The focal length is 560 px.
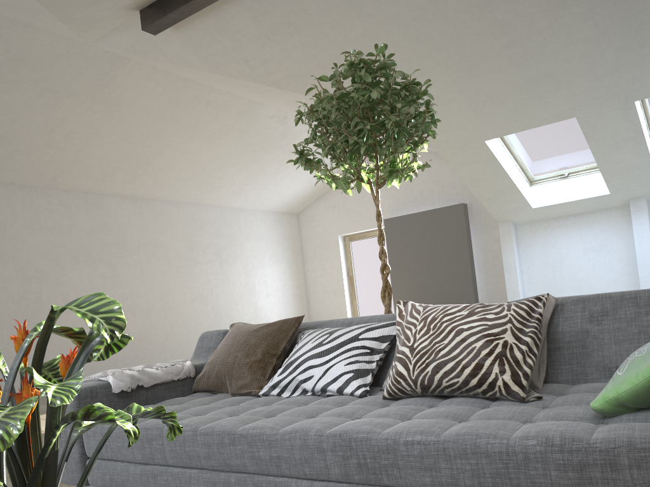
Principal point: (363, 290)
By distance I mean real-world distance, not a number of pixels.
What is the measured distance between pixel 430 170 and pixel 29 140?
6.38m

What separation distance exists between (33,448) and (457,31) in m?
5.23

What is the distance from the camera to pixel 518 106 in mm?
6073

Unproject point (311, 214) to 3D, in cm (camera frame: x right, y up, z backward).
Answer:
(-110, 161, -1188)

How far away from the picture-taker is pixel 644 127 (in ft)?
21.2

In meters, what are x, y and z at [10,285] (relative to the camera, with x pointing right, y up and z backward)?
(-4.45, 0.06, -7.09)

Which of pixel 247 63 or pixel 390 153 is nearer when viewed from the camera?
pixel 390 153

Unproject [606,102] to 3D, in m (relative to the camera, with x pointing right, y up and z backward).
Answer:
(2.54, 1.97, -5.89)

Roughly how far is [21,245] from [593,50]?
277 inches

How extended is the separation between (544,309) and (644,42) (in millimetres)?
4504

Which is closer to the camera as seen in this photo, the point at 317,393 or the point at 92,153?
the point at 317,393

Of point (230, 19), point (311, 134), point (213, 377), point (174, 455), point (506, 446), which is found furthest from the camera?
point (230, 19)

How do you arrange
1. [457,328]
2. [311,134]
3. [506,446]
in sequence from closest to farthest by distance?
[506,446] → [457,328] → [311,134]

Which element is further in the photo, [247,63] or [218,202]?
[218,202]

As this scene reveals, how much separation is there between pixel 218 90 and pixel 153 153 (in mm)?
1423

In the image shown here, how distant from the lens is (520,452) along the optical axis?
4.16 ft

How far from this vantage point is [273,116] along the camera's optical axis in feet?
27.4

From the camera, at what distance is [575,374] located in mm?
1867

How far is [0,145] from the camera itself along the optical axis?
21.4 ft

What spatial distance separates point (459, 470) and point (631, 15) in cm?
491

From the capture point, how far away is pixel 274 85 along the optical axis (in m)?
6.11

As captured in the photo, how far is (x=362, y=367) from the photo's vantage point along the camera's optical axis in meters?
2.13

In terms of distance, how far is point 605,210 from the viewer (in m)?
8.01
